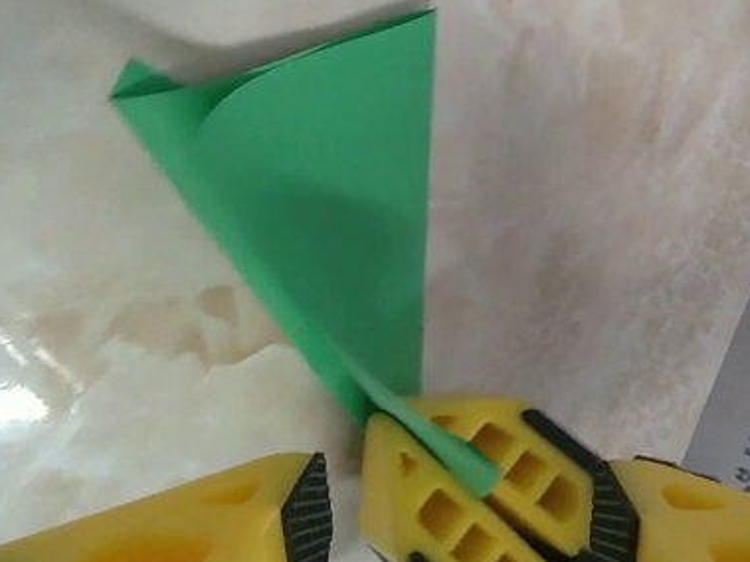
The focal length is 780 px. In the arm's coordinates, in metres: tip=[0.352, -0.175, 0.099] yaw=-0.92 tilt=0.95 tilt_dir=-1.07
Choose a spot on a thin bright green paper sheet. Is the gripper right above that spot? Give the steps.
Thin bright green paper sheet: pixel (295, 155)
Spot straight below the gripper: (65, 248)
Gap right in the image ≈ 0.053 m
Gap up in the image ≈ -0.005 m, after correcting for the viewing angle (in raw pixels, the point is above the landing spot)
Image right, in the arm's axes = (cos(yaw), sin(yaw)) = (cos(-0.92), sin(-0.92)) = (0.606, -0.796)
Image up, in the arm's axes = (-sin(yaw), cos(yaw)) = (0.796, 0.606)
Move = gap right · image right + gap up · image up = 0.053 · (0.606, -0.796) + (-0.005) · (0.796, 0.606) = (0.028, -0.045) m
Target = tip + move = (0.352, -0.175) + (0.028, -0.045) = (0.380, -0.220) m
Length of the move = √(0.028² + (-0.045)²) = 0.053 m
Lined up (within 0.02 m)? 0.053 ≥ 0.02, so no
